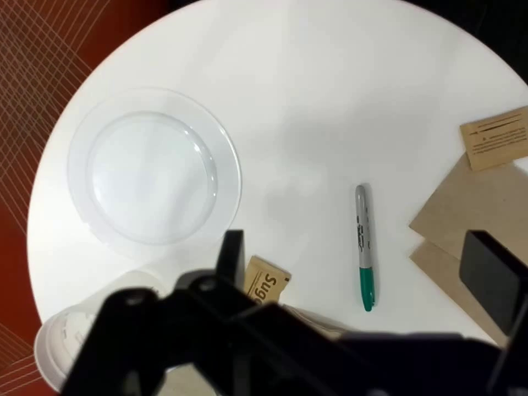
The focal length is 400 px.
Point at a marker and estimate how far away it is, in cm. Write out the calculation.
Pixel: (362, 202)
Edge pixels: (360, 185), (369, 311)
Apparent size = √((369 - 360)² + (311 - 185)²) = 126 px
Real size ≈ 13.9 cm
Distance = focal length × real size / apparent size = 400 × 13.9 / 126 = 44.1 cm
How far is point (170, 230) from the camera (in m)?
0.44
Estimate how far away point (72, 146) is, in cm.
42.9
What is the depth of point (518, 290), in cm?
12.5
